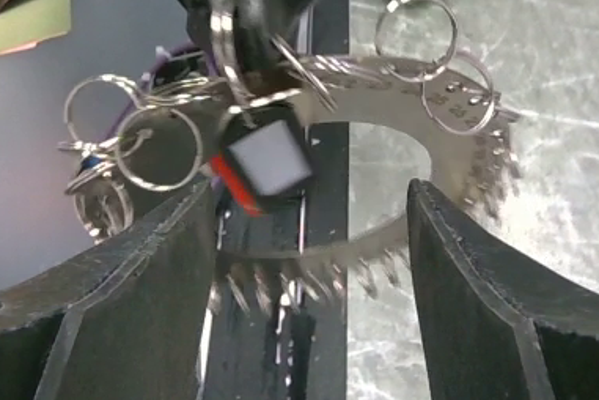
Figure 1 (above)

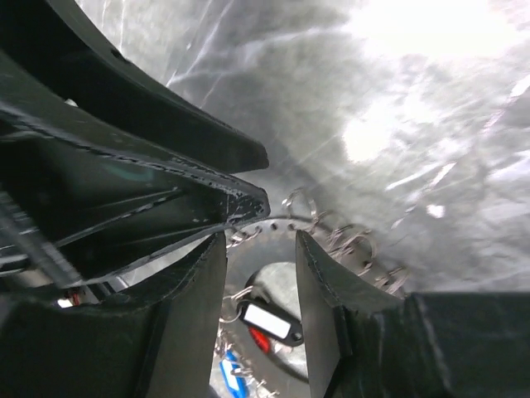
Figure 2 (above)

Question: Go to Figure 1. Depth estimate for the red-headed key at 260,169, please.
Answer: 6.0 inches or so.

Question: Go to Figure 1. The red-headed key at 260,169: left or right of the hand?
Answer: Pretty sure it's left.

